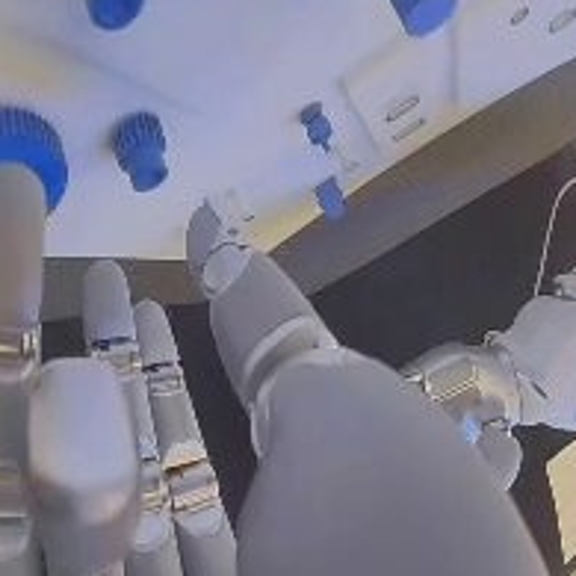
Q1. Which sits closer to the camera, the small blue knob at pixel column 137, row 149 or the spot at pixel column 494, row 101, in this frame?
A1. The small blue knob at pixel column 137, row 149.

Q2. Is the spot at pixel column 527, row 1 further back in the scene than the spot at pixel column 128, row 122?
A2. Yep.

Q3. The spot at pixel column 208, row 98 is how far from the camera, in cm?
A3. ~17.0 centimetres.

Q4. Give me the range from the camera to the spot at pixel column 104, row 166. (Unit: cm)
A4. ~17.0 centimetres.

Q5. Which is nearest the camera out of the spot at pixel column 533, row 57 and the spot at pixel column 282, row 72?
A5. The spot at pixel column 282, row 72.

Q6. Based on this photo, what's the distance between the spot at pixel column 282, row 72 and the small blue knob at pixel column 137, row 149, in cm?
A6. ~7.3 centimetres.

